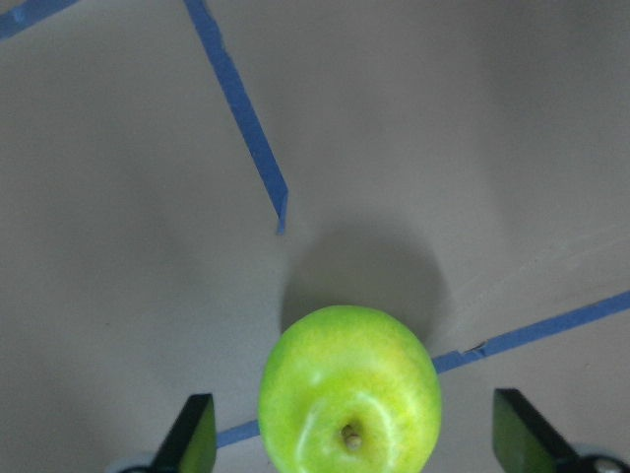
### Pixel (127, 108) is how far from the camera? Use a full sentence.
The z-distance from the camera to pixel (127, 108) is 21.3 cm.

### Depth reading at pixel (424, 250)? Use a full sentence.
Pixel (424, 250) appears at a camera distance of 22.6 cm.

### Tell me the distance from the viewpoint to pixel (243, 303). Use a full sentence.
In camera coordinates, pixel (243, 303) has a depth of 23.7 cm.

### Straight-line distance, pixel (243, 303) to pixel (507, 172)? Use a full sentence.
The straight-line distance between pixel (243, 303) and pixel (507, 172) is 14.4 cm.

